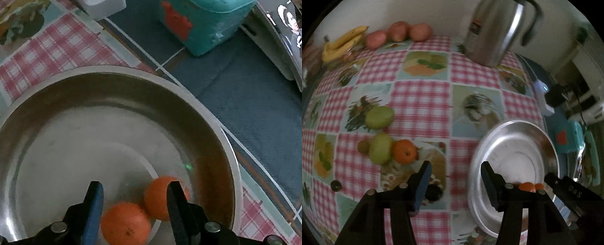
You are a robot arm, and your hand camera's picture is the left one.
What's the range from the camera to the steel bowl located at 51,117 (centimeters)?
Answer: about 19.1 centimeters
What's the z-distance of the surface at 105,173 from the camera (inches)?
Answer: about 7.4 inches
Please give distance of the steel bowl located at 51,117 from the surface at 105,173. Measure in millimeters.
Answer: about 77 millimeters
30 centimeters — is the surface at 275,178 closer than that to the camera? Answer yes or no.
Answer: yes
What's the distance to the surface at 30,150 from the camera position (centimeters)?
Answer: about 18.6 centimeters
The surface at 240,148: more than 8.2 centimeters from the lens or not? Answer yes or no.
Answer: yes
